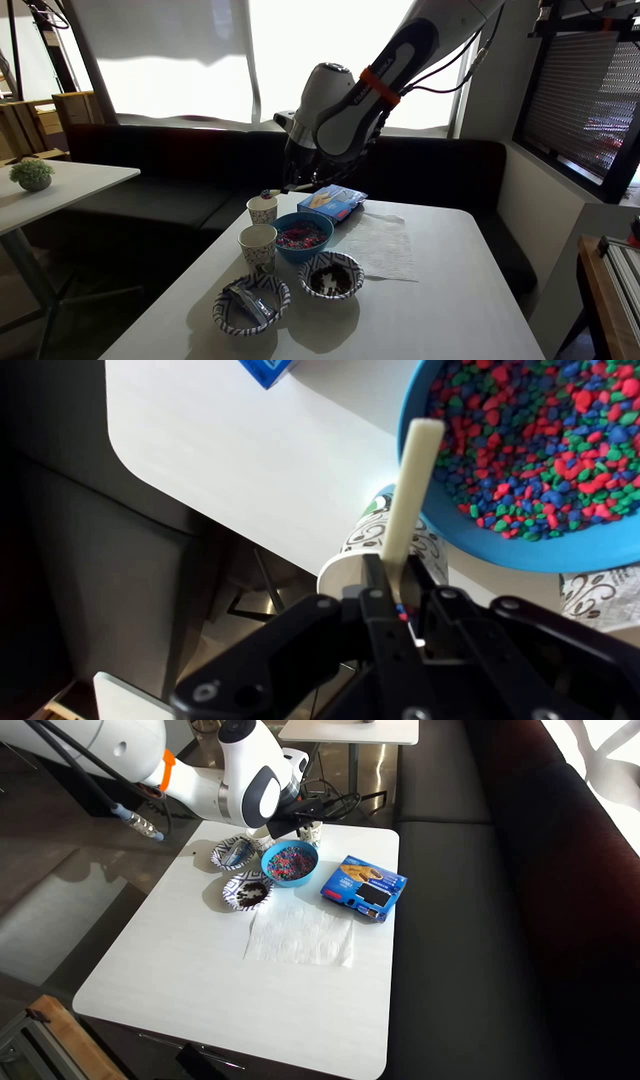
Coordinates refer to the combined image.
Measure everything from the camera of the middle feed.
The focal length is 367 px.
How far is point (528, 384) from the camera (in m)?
0.209
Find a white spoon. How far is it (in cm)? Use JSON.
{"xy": [412, 485], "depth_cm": 13.6}
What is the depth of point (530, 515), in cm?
24.3
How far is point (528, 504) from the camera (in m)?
0.238
